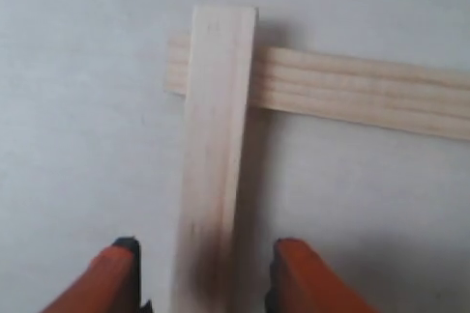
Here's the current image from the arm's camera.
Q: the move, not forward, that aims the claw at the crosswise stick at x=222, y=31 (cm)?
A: About 0.4 cm to the right and 5.6 cm up.
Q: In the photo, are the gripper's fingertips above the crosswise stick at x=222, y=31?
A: No.
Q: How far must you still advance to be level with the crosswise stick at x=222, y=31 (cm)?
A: Approx. 2.9 cm.
